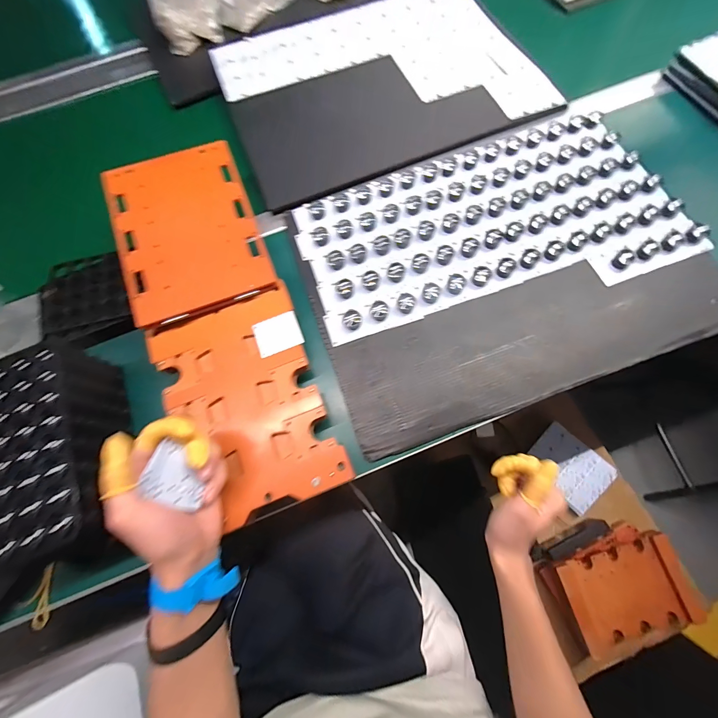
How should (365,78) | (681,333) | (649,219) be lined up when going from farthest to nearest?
(365,78) > (649,219) > (681,333)

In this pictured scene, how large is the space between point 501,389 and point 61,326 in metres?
0.532

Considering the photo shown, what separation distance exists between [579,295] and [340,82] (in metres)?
0.500

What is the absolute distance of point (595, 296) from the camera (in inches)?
15.57

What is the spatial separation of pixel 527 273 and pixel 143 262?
1.530 ft

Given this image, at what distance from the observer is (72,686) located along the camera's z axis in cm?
37.4

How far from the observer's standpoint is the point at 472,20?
55.3 centimetres

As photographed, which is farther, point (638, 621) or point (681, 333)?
point (638, 621)

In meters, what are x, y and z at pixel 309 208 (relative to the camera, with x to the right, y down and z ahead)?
(-0.069, -0.209, 0.448)

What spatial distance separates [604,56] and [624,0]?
0.128 meters

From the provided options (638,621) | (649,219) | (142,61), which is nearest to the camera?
(649,219)

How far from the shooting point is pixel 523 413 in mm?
912

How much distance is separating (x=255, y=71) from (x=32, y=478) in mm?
648

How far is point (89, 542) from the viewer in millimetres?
344

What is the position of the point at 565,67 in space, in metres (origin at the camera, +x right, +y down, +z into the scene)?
(0.679, -0.959, 1.058)

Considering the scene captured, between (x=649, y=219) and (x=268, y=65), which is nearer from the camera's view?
(x=649, y=219)

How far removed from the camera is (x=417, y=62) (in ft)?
1.740

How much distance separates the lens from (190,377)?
358 mm

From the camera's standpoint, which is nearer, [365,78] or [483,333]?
[483,333]

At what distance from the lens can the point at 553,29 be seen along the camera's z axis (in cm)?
98.6

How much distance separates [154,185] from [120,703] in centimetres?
64.1

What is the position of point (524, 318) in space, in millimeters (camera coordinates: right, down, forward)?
(201, -49, 391)

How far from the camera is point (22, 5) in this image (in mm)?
934
